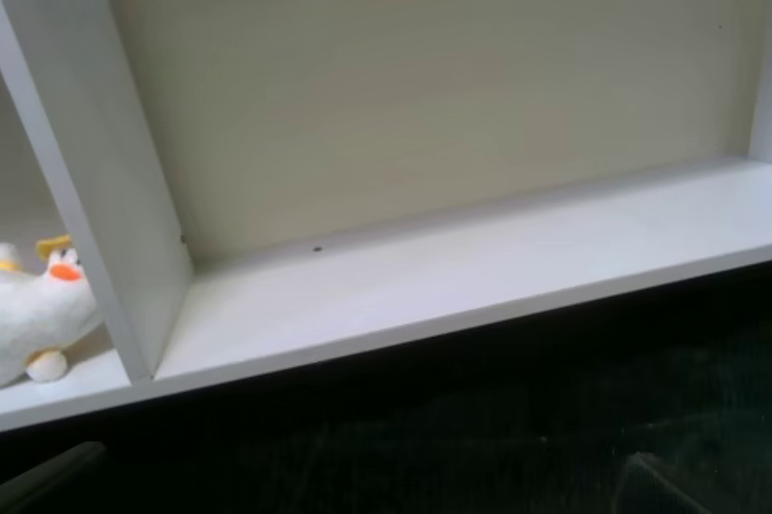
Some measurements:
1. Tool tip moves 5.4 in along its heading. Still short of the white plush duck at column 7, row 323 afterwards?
Yes.
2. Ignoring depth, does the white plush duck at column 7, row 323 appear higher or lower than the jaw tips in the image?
Higher.
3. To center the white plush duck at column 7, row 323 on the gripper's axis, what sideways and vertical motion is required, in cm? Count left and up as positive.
[+22, -9]
